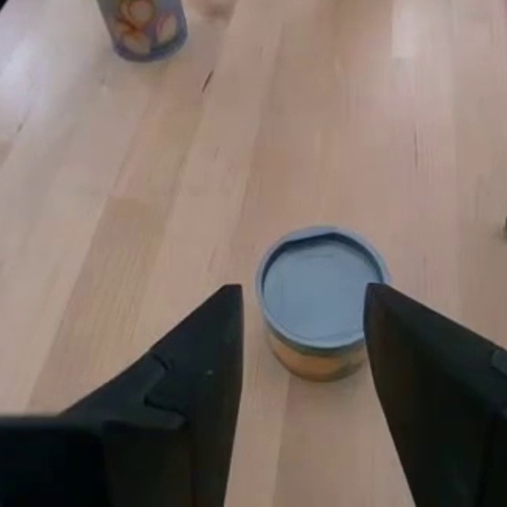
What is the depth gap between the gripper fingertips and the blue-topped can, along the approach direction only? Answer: 117 mm
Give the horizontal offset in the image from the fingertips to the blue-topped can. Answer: right 15 mm
